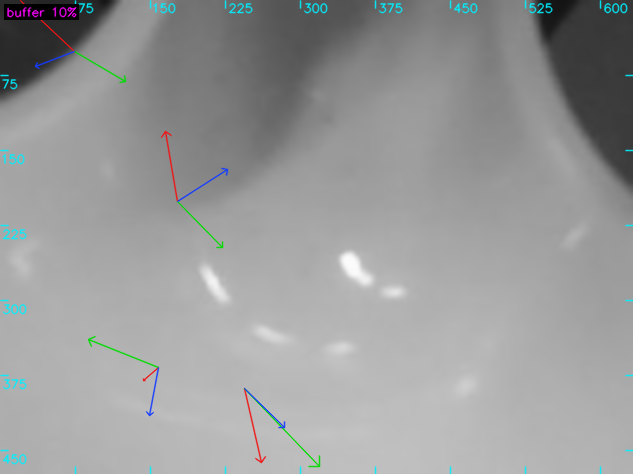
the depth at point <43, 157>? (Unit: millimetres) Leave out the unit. 111
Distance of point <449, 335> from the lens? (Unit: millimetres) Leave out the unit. 109
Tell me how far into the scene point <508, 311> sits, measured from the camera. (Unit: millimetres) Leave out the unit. 108
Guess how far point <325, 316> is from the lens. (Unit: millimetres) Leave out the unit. 109
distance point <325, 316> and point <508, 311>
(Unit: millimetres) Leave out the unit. 17
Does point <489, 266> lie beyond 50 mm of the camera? Yes.
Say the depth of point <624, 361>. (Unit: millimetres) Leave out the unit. 109
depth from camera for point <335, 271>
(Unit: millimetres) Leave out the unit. 107
